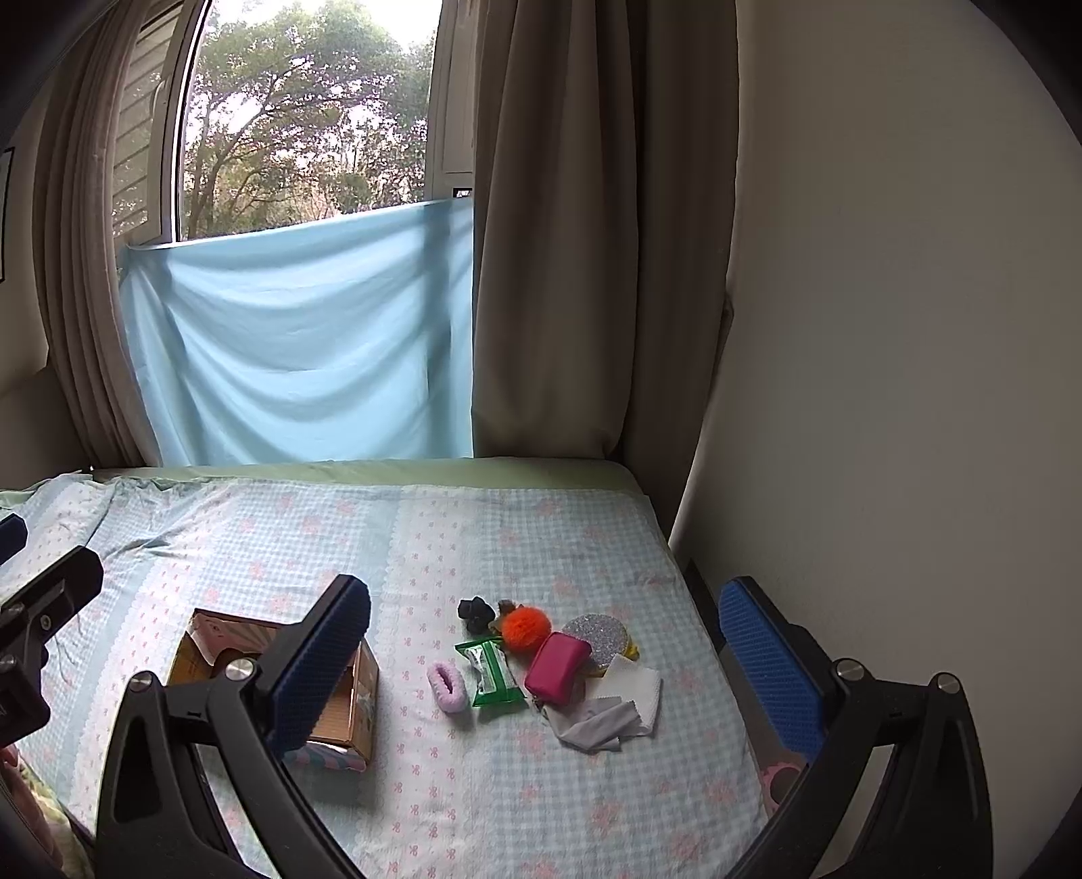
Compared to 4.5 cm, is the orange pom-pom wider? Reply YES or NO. YES
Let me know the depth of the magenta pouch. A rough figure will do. The camera is 50 cm from the magenta pouch.
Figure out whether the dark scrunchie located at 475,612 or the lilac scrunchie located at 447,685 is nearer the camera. The lilac scrunchie sits closer.
